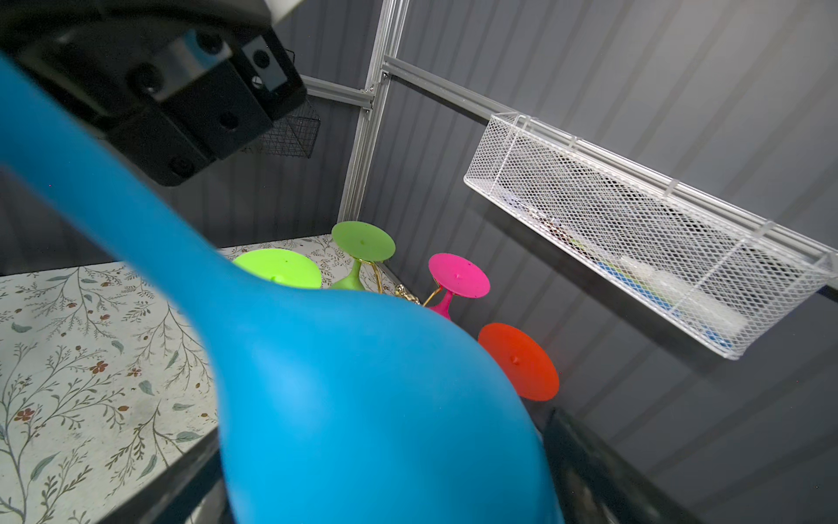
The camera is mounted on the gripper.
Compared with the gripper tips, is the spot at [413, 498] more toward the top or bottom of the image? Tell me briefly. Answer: The spot at [413, 498] is closer to the bottom edge than the gripper tips.
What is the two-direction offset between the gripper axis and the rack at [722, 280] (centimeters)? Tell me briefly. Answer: You'd move 32.4cm right and 6.6cm down.
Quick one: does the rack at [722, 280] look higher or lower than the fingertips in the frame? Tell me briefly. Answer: In the frame, the rack at [722, 280] appears higher than the fingertips.
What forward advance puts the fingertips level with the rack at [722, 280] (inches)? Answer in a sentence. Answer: To be level with the rack at [722, 280], the gripper must still advance 7.4in.
